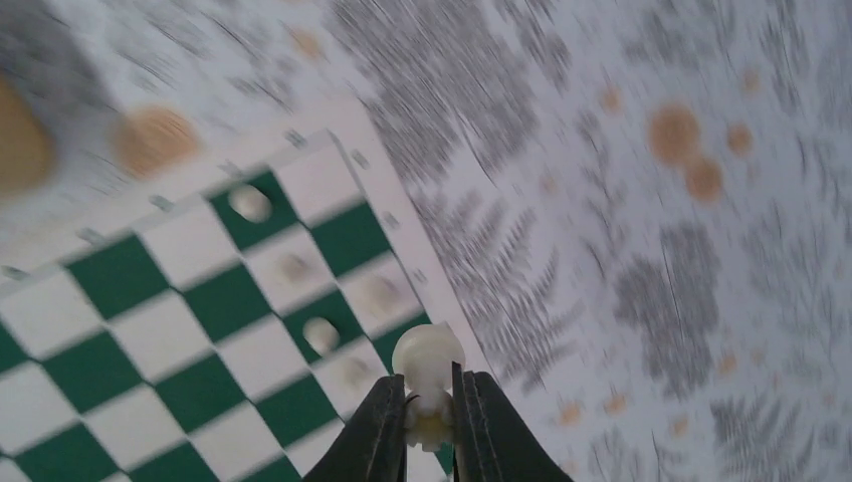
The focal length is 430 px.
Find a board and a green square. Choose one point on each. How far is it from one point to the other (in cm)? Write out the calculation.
Board: at (170, 384), depth ≈ 22.9 cm
Green square: at (117, 273), depth ≈ 21.7 cm
Offset across the image ≈ 6.3 cm
Depth offset = 22.9 − 21.7 = 1.2 cm
Total distance = √(offset across the image² + depth offset²) = √(6.3² + 1.2²) = 6.4 cm
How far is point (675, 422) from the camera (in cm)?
31.5
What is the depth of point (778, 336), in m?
0.327
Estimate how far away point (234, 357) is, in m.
0.235
